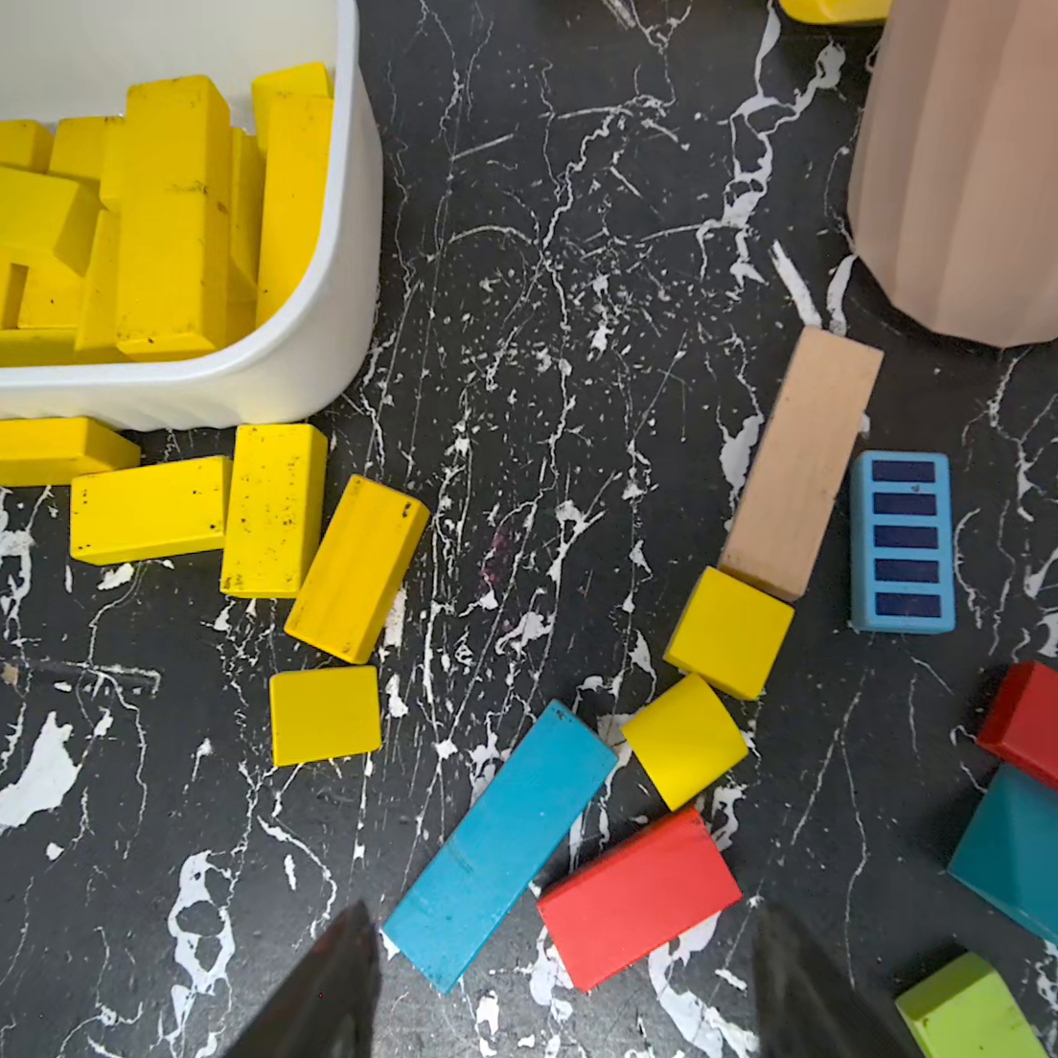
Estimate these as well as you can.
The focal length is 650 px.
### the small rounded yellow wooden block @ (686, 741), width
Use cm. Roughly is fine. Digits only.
3

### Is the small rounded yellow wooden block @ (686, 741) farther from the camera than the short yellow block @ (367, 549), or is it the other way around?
short yellow block

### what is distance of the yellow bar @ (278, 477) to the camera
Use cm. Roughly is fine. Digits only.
24

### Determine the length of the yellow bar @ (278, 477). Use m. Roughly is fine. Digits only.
0.06

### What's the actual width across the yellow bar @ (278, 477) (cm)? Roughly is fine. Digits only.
3

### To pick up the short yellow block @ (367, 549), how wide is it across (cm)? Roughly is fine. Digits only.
3

